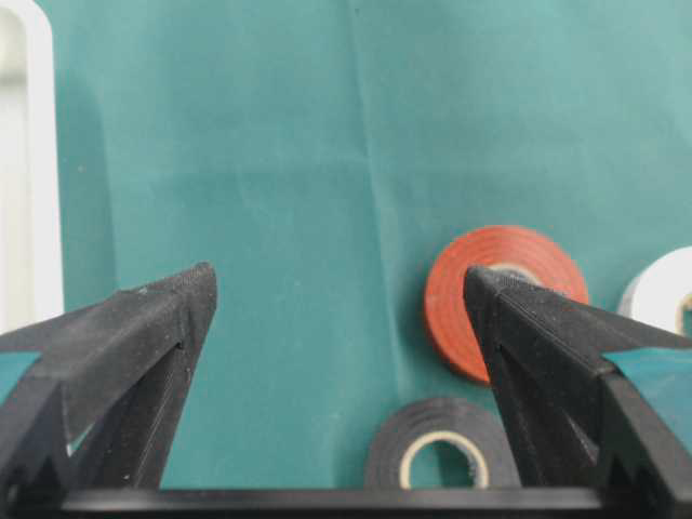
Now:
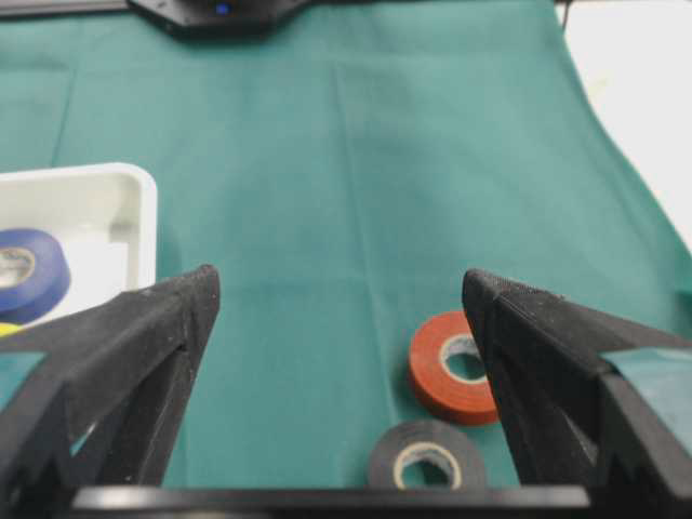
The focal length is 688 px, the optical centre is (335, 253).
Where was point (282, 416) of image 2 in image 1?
[252, 377]
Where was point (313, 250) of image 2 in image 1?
[291, 116]
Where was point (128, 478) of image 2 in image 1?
on the gripper
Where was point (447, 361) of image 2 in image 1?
hidden
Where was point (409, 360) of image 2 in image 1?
[424, 306]
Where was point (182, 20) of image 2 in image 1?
out of view
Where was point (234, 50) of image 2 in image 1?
out of view
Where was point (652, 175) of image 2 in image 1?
out of view
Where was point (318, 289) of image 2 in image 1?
[299, 180]
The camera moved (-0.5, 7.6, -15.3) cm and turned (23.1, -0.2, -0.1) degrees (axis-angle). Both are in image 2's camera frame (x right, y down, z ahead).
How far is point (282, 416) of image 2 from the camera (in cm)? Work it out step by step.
Match in image 1: (252, 377)
Lens distortion: small
Without the rotation = (252, 377) rotated by (-23.1, 0.2, 0.1) degrees = (239, 705)
Disparity in y = 705 - 416 = 289 px
Pixels from centre = 705 - 253 = 452 px
Depth = (focal length · move down - pixels from centre · move ahead) / disparity = (688 · 7.6 - 452 · (-15.3)) / 289 = (5228.8 - (-6915.6)) / 289 = 12144.4 / 289 = 42.0 cm
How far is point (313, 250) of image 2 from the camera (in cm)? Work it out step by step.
Match in image 1: (291, 116)
Lens distortion: small
Without the rotation = (291, 116) rotated by (-23.1, 0.2, 0.1) degrees = (293, 397)
Disparity in y = 397 - 250 = 147 px
Pixels from centre = 397 - 253 = 144 px
Depth = (focal length · move down - pixels from centre · move ahead) / disparity = (688 · 7.6 - 144 · (-15.3)) / 147 = (5228.8 - (-2203.2)) / 147 = 7432 / 147 = 50.6 cm
